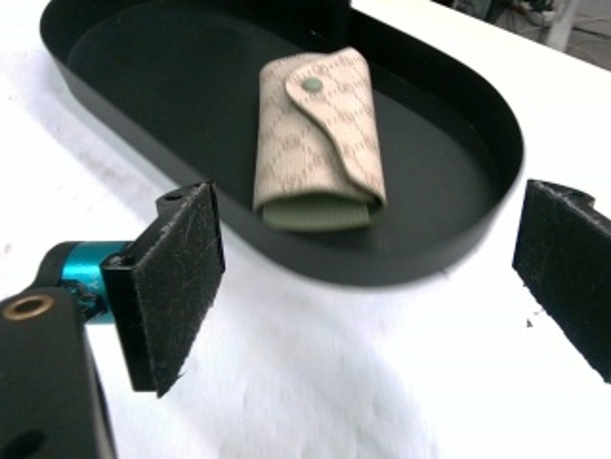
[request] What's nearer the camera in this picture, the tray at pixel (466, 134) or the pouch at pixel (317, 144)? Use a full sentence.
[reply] Of the tray at pixel (466, 134) and the pouch at pixel (317, 144), the shallower in depth is the pouch.
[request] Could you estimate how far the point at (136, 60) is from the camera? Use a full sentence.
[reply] In this image, the depth of the point at (136, 60) is roughly 27.7cm.
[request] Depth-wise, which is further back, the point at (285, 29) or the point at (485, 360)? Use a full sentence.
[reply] Ranking the point at (285, 29) and the point at (485, 360) by depth, the farther comes out as the point at (285, 29).
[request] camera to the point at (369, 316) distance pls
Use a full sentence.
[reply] The point at (369, 316) is at a depth of 17.3cm.
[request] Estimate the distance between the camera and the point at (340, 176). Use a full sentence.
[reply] Looking through the camera, the point at (340, 176) is about 18.3cm away.
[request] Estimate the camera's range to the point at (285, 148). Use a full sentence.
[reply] Along the camera's viewing axis, the point at (285, 148) is 19.3cm out.
